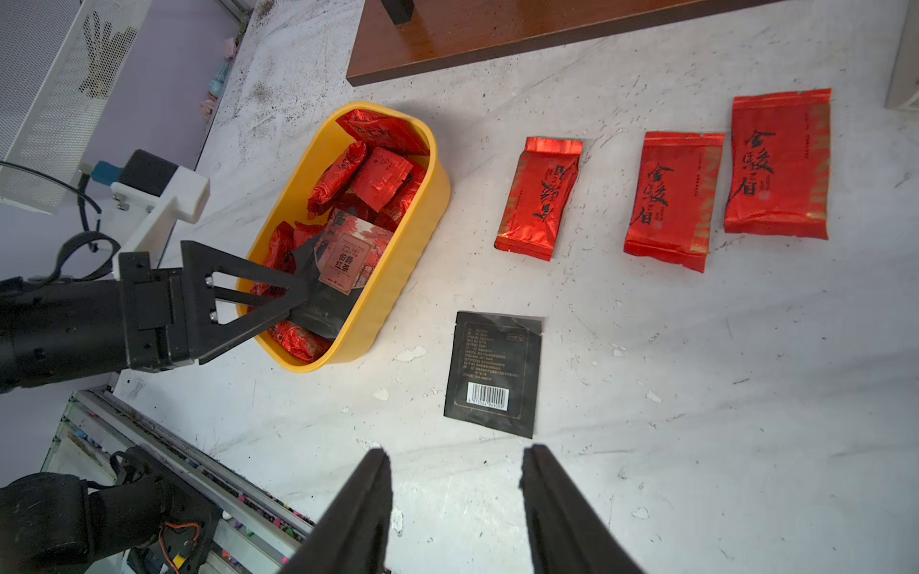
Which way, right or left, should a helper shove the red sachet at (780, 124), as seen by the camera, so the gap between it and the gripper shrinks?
left
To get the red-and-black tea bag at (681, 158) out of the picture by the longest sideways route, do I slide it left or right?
left
